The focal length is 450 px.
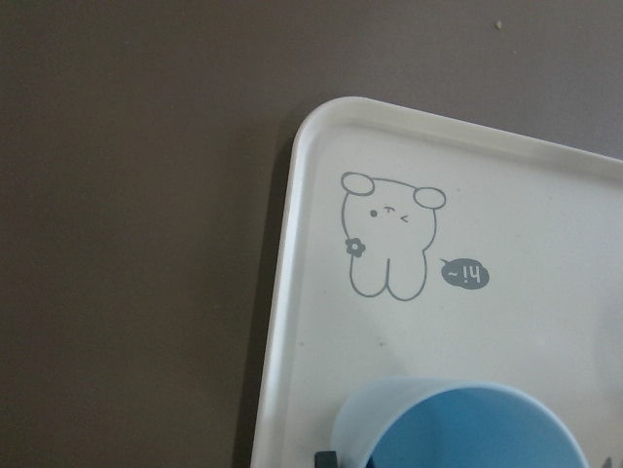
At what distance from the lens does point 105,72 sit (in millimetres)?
215

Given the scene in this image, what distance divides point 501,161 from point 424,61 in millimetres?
72

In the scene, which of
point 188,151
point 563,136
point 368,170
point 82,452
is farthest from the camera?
point 563,136

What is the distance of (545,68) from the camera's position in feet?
0.93

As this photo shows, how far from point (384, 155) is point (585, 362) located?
0.16 m

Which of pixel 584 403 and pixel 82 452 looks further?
pixel 584 403

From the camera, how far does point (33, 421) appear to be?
18.4 cm

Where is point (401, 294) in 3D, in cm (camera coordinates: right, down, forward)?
(4.6, 3.0, 23.2)

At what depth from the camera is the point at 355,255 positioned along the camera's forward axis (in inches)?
9.03

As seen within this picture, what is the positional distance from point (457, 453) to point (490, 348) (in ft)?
0.18

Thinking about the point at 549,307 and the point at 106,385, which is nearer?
the point at 106,385

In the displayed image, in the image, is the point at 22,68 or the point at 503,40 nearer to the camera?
the point at 22,68

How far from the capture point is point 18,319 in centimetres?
18.9

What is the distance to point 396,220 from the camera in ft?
0.78

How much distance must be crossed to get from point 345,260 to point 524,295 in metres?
0.10

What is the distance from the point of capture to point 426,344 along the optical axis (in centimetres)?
23.1

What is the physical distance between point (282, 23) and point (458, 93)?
0.11 metres

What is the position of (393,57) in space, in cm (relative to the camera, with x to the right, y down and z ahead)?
(4.6, -10.2, 25.6)

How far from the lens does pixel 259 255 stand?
0.716 feet

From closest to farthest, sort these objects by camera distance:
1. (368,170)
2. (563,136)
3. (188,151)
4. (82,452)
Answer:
(82,452) → (188,151) → (368,170) → (563,136)

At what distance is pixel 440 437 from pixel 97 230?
0.19 meters

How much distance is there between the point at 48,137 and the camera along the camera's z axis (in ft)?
0.67

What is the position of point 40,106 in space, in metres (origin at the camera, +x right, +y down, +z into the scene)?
(-0.123, -0.059, 0.205)
